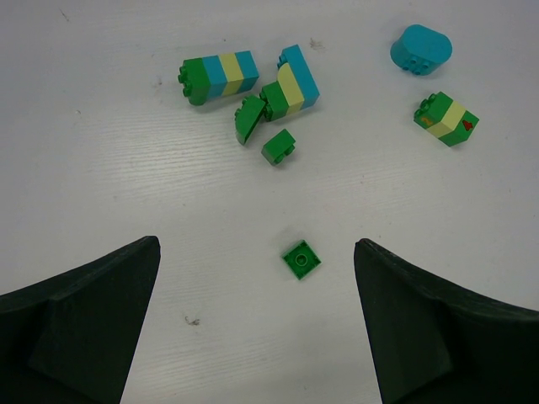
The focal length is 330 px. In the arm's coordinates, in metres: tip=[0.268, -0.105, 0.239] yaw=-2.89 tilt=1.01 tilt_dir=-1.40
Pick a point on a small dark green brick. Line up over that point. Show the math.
Small dark green brick: pixel (301, 258)
Where the gripper would land: (237, 246)
Gap right in the image ≈ 0.071 m
Gap up in the image ≈ -0.013 m
Image right, in the arm's axes = (cos(yaw), sin(yaw)) = (cos(-2.89), sin(-2.89)) = (-0.969, -0.249)
Image up, in the arm's axes = (-sin(yaw), cos(yaw)) = (0.249, -0.969)
Move = gap right × image right + gap up × image up = 0.071 × (-0.969, -0.249) + (-0.013) × (0.249, -0.969) = (-0.072, -0.005) m
Goal = tip + move = (0.268, -0.105) + (-0.072, -0.005) = (0.196, -0.110) m
Length of the move = √((-0.072)² + (-0.005)²) = 0.072 m
Lined up before the move (within 0.02 m)? 0.072 ≥ 0.02, so no
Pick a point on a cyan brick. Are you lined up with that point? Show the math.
Cyan brick: pixel (420, 49)
Where the gripper would land: (237, 246)
Gap right in the image ≈ 0.206 m
Gap up in the image ≈ 0.226 m
Image right, in the arm's axes = (cos(yaw), sin(yaw)) = (cos(-2.89), sin(-2.89)) = (-0.969, -0.249)
Image up, in the arm's axes = (-sin(yaw), cos(yaw)) = (0.249, -0.969)
Move = gap right × image right + gap up × image up = 0.206 × (-0.969, -0.249) + 0.226 × (0.249, -0.969) = (-0.143, -0.270) m
Goal = tip + move = (0.268, -0.105) + (-0.143, -0.270) = (0.125, -0.375) m
Length of the move = √((-0.143)² + (-0.270)²) = 0.306 m
Lined up (within 0.02 m)? 0.306 ≥ 0.02, so no
